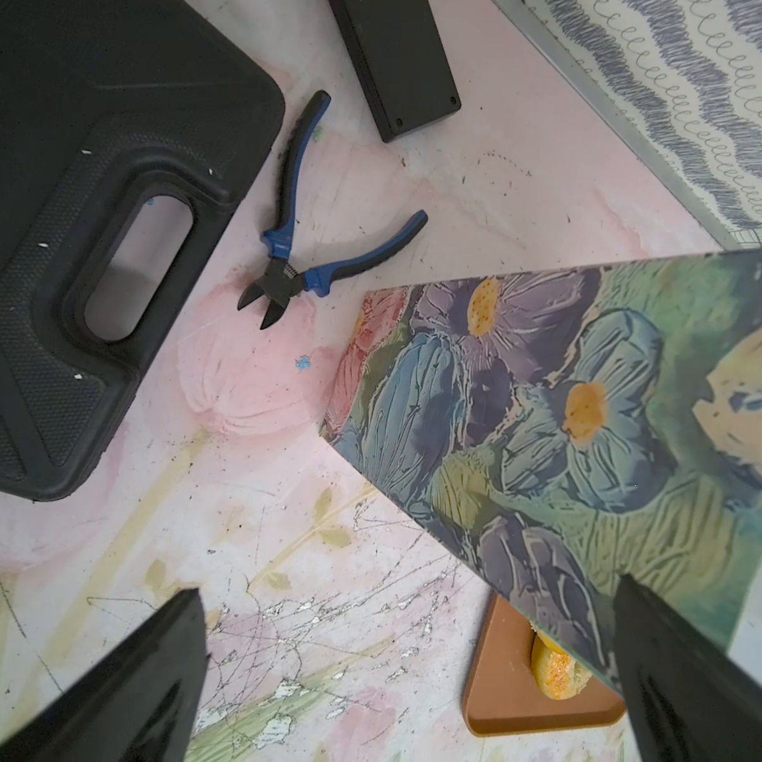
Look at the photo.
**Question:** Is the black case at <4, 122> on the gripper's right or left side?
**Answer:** The black case at <4, 122>? left.

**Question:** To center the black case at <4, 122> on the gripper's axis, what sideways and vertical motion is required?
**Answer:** It's 17.1cm to the left and 9.4cm up in the gripper's frame.

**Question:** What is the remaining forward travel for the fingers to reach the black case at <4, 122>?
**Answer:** Approx. 14.1cm.

